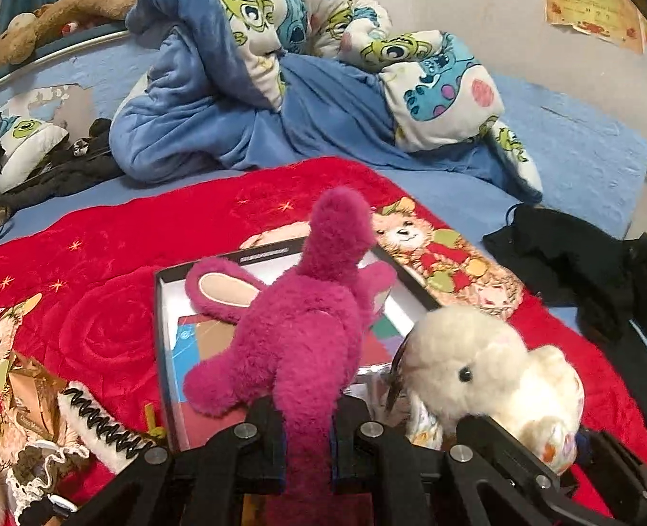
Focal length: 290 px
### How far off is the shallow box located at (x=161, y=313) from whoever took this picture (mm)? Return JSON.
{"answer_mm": 211}

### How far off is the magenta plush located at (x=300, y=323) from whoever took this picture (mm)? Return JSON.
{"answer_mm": 109}

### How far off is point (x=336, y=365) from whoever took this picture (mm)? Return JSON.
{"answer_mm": 98}

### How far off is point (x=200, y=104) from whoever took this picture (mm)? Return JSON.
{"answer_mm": 550}

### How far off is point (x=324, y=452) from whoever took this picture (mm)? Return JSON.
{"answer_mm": 74}

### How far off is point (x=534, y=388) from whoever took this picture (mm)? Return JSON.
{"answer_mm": 90}

